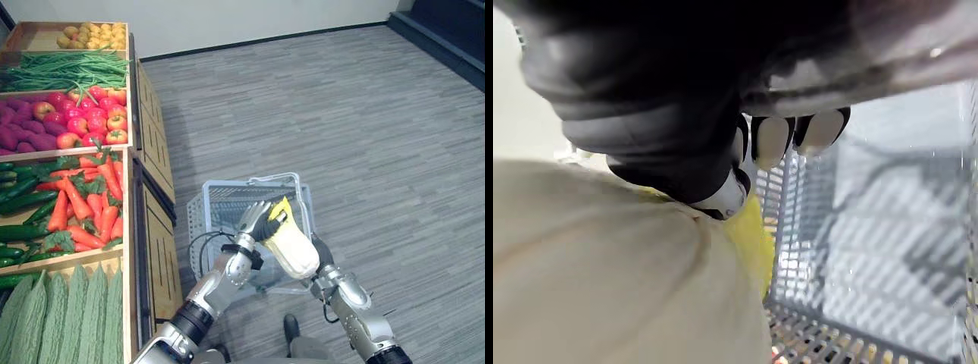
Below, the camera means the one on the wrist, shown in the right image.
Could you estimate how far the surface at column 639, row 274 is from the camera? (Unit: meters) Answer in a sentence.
From the viewpoint of this photo, the surface at column 639, row 274 is 0.076 meters away.
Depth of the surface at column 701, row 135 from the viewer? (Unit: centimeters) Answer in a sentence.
In camera coordinates, the surface at column 701, row 135 has a depth of 6.2 centimeters.
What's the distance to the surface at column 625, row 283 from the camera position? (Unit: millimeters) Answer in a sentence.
The surface at column 625, row 283 appears at a camera distance of 72 millimeters.
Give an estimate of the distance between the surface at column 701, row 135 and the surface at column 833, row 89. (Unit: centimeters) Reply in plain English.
Straight-line distance, the surface at column 701, row 135 to the surface at column 833, row 89: 3.7 centimeters.
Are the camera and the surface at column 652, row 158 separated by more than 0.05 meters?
Yep.
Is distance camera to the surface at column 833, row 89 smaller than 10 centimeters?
Yep.
